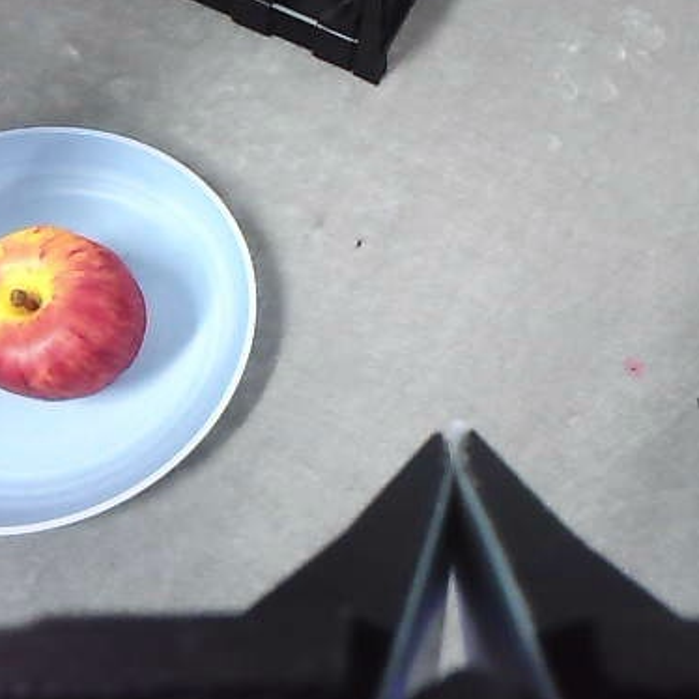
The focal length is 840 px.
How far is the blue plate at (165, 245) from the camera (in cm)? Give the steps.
Real span ≈ 19.7 cm
Opposite edges: (50, 128), (50, 527)
Span in pixels = 527 - 128 = 399 px
Depth = focal length · real span / span in pixels = 840 · 19.7 / 399 = 41.5 cm
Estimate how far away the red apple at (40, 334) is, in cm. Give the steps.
Real span ≈ 6.9 cm
Opposite edges: (12, 392), (89, 238)
Span in pixels = √((89 - 12)² + (392 - 238)²) = 172 px
Depth = focal length · real span / span in pixels = 840 · 6.9 / 172 = 33.7 cm
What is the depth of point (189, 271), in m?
0.432
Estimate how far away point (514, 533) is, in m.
0.095
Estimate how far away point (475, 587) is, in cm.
10.4
